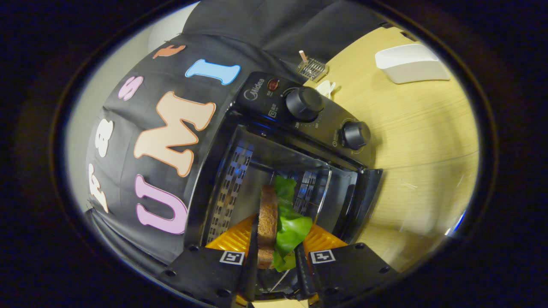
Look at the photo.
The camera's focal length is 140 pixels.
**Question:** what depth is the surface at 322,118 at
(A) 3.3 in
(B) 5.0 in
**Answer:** B

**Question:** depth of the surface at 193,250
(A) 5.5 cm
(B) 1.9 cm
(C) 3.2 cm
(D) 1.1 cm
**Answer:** A

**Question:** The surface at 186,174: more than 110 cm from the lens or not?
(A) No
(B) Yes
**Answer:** A

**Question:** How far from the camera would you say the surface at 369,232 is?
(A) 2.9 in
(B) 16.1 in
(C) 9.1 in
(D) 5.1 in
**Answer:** D

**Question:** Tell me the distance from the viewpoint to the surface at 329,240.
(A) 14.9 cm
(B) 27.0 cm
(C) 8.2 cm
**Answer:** C

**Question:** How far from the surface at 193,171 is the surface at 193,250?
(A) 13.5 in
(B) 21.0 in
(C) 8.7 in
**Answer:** B

